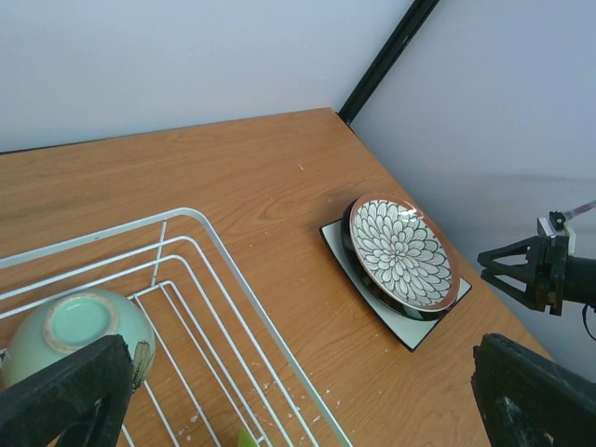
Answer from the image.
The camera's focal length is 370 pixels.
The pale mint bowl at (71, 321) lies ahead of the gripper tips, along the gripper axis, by 16 centimetres.
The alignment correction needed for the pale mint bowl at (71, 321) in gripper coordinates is 18 centimetres to the left and 12 centimetres down.
